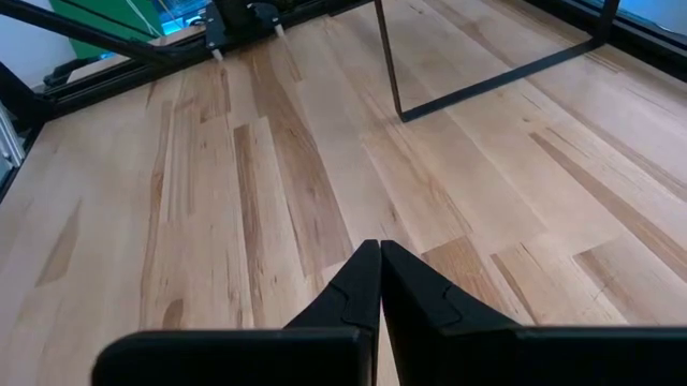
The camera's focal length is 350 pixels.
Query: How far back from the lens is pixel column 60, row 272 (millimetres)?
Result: 338 mm
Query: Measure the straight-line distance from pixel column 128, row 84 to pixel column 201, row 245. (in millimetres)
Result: 405 mm
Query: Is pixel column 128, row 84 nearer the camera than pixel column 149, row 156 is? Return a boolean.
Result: False
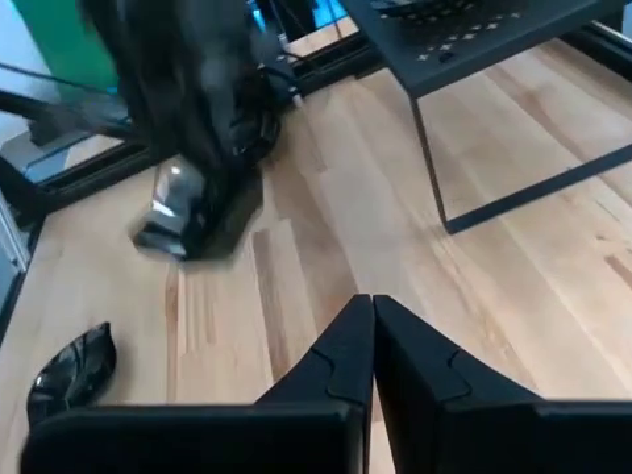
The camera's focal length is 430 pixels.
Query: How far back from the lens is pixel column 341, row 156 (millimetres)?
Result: 492 mm
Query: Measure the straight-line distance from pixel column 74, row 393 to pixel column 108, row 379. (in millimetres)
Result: 28 mm
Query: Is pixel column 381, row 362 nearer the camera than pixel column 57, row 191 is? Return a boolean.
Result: True
